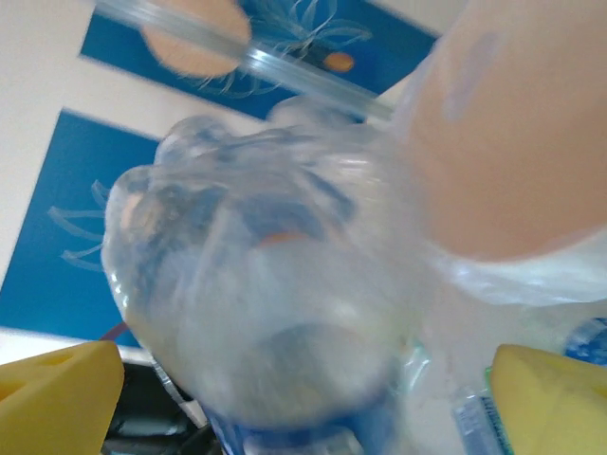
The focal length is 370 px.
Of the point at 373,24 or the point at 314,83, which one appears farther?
the point at 314,83

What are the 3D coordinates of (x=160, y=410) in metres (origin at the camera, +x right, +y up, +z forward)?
(-0.099, -0.129, 0.260)

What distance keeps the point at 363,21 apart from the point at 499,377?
2.255 ft

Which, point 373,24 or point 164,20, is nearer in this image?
point 373,24

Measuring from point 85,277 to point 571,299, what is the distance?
2.413ft

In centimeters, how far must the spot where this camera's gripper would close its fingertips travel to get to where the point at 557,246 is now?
17.2

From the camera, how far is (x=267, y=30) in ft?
2.402

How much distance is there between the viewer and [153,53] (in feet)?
2.446

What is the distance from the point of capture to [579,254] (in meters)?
0.185

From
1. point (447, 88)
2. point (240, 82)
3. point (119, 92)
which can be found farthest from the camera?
point (240, 82)

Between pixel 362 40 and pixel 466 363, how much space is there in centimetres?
59.9

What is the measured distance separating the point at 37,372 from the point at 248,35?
0.808 meters

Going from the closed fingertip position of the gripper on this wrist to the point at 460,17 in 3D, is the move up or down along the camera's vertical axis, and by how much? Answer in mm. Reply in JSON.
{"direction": "up", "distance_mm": 226}

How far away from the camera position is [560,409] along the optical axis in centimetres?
7.1

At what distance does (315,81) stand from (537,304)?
712 millimetres

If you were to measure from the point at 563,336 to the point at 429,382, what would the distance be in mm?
302

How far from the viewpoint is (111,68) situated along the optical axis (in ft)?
2.364

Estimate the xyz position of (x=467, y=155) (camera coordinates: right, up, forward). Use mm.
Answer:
(170, 74, 381)

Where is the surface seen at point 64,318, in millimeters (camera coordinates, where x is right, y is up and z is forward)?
(-433, -166, 676)

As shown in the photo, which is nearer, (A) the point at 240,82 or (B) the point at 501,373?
(B) the point at 501,373

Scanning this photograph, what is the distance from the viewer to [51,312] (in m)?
0.670

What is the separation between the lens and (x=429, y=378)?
662mm

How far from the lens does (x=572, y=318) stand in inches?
16.16

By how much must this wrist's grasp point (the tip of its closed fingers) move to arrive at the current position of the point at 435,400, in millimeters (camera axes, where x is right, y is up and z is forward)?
(229, -263, 541)

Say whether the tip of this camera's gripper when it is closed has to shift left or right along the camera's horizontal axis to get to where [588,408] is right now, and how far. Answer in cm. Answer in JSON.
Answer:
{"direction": "right", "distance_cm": 4.8}

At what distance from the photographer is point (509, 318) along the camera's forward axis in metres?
0.546

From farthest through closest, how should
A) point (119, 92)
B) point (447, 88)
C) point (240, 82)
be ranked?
point (240, 82), point (119, 92), point (447, 88)
